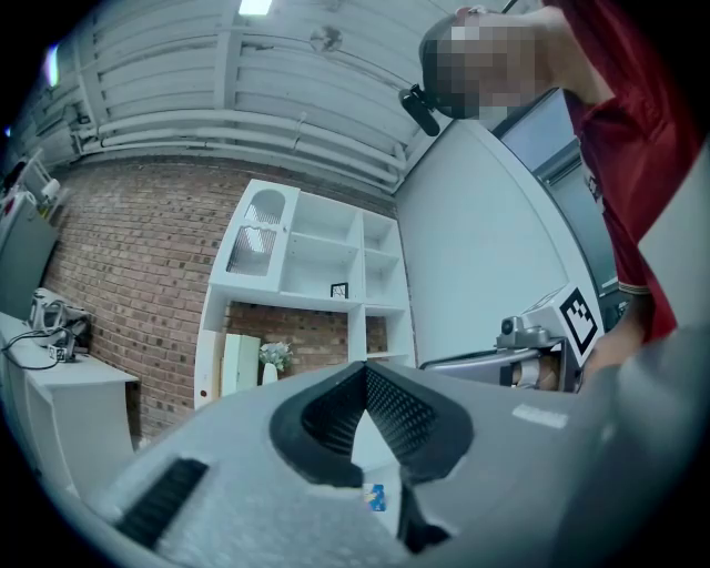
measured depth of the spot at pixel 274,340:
0.85 m
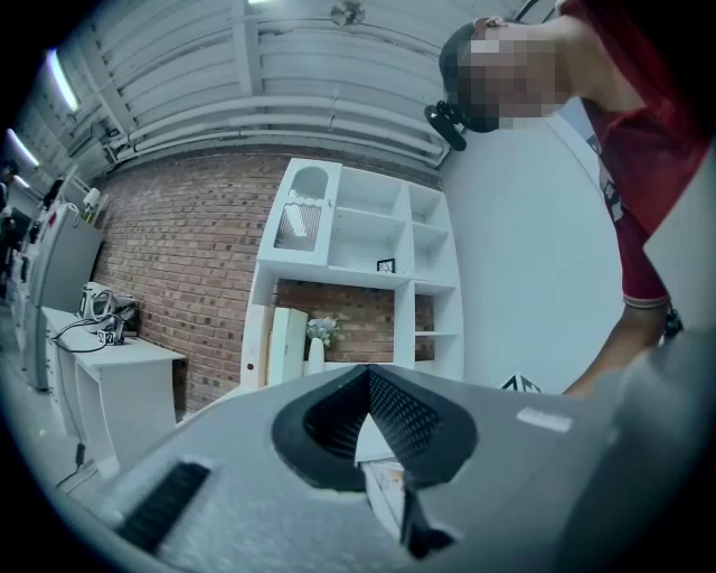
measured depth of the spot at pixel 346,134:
1.15 m
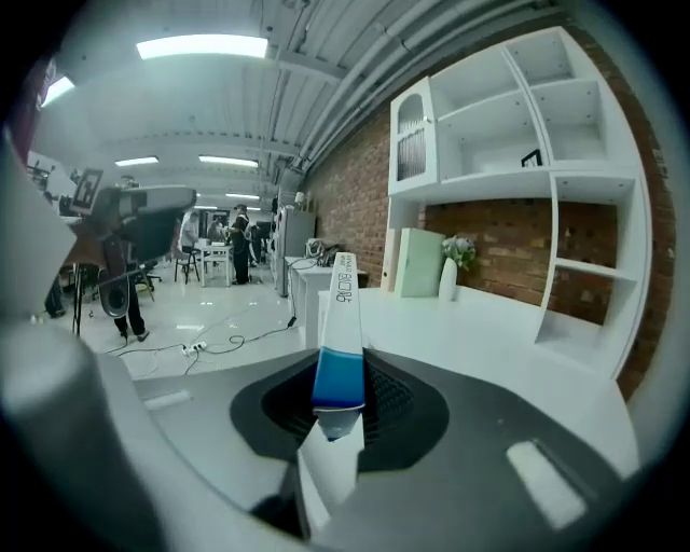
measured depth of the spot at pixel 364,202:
1.53 m
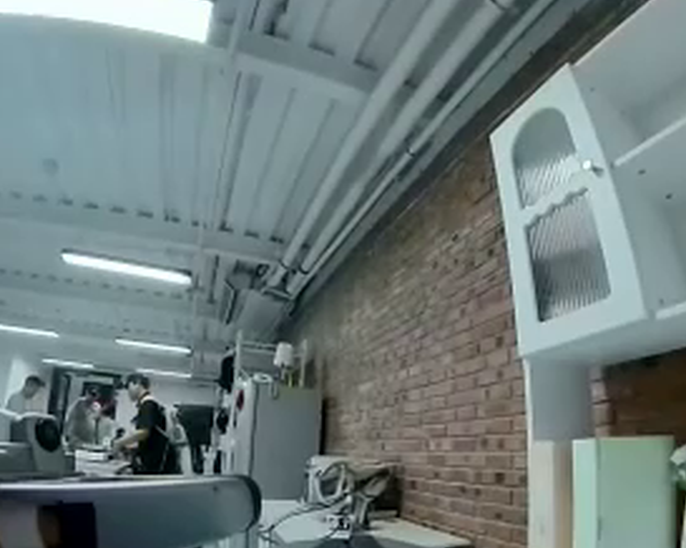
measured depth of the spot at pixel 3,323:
3.91 m
